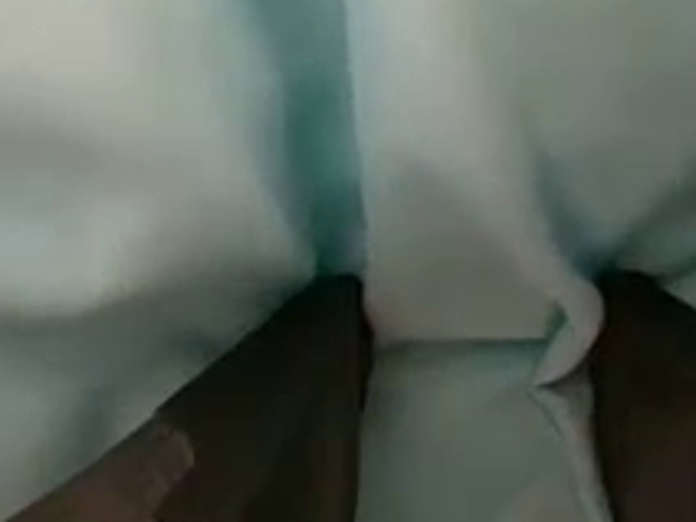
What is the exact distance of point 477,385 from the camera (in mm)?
108

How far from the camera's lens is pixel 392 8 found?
91 mm

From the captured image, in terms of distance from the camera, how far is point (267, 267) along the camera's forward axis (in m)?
0.101

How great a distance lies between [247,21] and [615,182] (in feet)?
0.121

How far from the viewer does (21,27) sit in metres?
0.093

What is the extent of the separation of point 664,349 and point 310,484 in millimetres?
31

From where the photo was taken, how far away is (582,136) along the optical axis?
96 mm

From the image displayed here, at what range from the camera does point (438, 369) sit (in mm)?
107

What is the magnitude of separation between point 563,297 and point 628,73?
0.022 metres

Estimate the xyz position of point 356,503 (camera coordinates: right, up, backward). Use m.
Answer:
(0.001, -0.024, -0.110)

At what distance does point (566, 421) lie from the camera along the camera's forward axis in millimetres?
107

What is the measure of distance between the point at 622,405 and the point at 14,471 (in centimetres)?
5.9

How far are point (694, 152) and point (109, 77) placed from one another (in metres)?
0.054

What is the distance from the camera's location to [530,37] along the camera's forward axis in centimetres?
9.3

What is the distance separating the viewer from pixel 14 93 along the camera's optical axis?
9.5 cm

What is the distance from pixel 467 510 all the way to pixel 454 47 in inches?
1.90

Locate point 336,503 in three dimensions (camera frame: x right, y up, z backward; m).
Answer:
(-0.001, -0.020, -0.093)

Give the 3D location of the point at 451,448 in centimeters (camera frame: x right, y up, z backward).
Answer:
(1.0, -1.9, -11.0)
